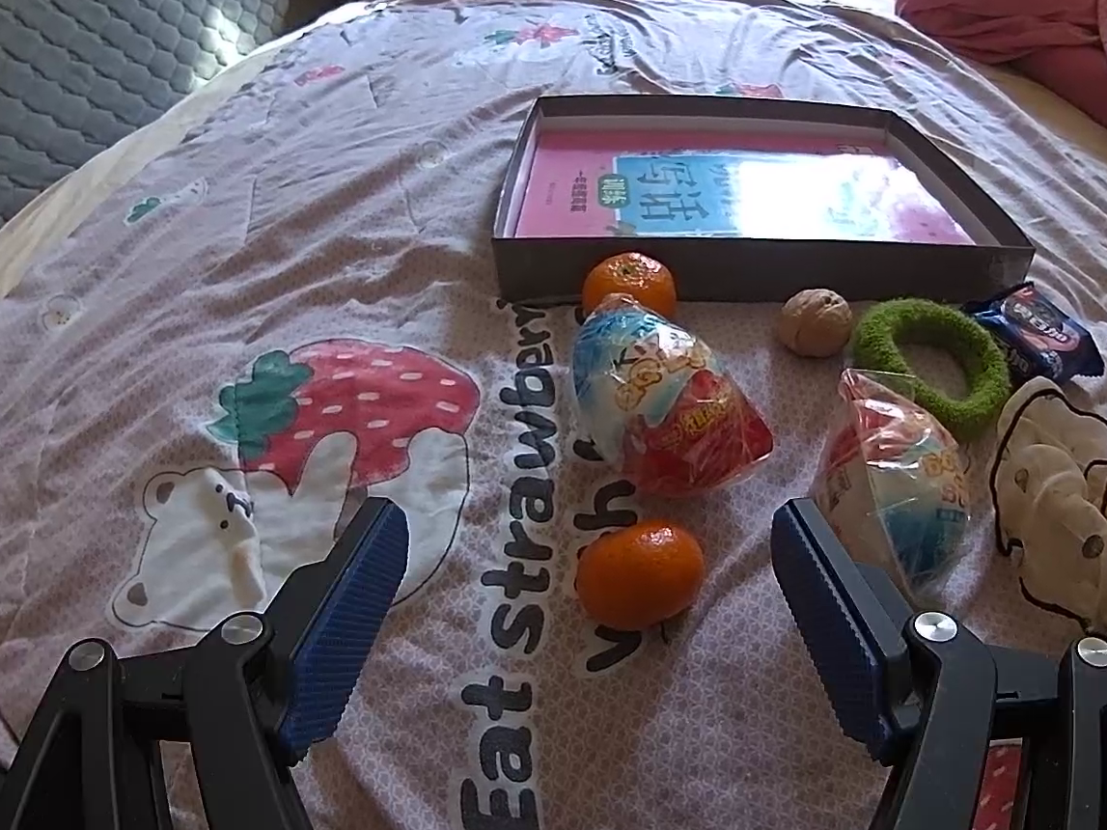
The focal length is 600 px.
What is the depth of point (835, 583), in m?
0.084
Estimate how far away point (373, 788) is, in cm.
13.1
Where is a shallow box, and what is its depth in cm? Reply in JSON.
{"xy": [760, 267], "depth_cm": 27.9}
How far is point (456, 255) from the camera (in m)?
0.321
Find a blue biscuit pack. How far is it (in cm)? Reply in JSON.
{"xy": [1035, 335], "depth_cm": 22.7}
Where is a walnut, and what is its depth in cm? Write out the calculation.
Pixel: (815, 320)
Endpoints: (813, 357), (817, 288)
Apparent span = √((817 - 813)² + (357 - 288)²) = 69 px
Real span ≈ 3.0 cm
Depth = focal length × real span / apparent span = 600 × 3.0 / 69 = 26.1 cm
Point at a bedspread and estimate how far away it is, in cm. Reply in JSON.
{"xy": [123, 287], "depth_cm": 29.6}
